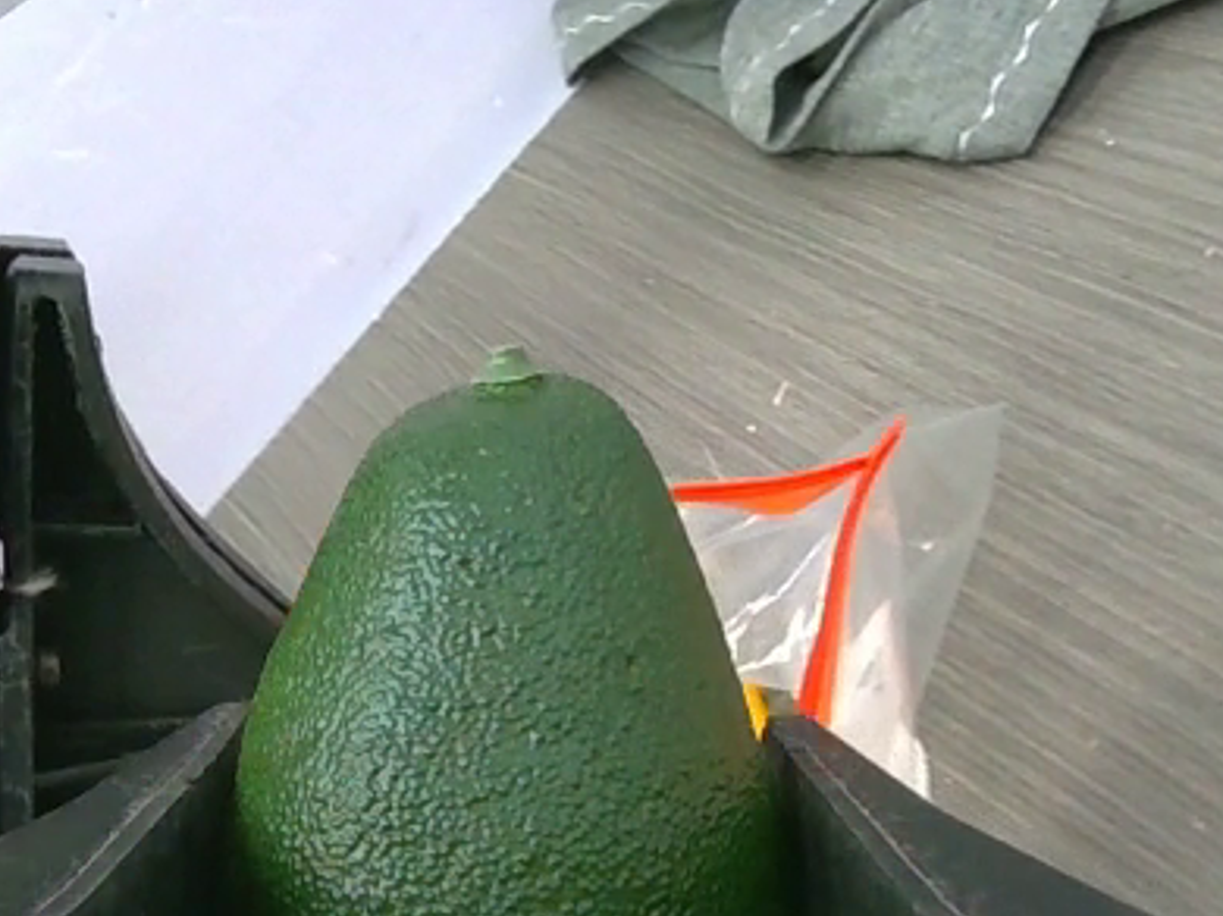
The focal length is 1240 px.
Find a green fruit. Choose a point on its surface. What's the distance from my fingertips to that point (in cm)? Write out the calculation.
Where the fingertips would meet: pixel (507, 739), depth ≈ 14.9 cm
Green fruit: pixel (512, 914), depth ≈ 10.1 cm
Forward = object depth − fingertip depth = 10.1 − 14.9 = -4.8 cm
Right of the fingertips ≈ 0.1 cm
Down from the fingertips ≈ 0.9 cm
Distance = √(forward² + right² + down²) = √((-4.8)² + 0.1² + 0.9²) = 4.9 cm
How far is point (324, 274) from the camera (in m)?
0.66
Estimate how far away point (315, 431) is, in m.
0.63
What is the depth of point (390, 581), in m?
0.11
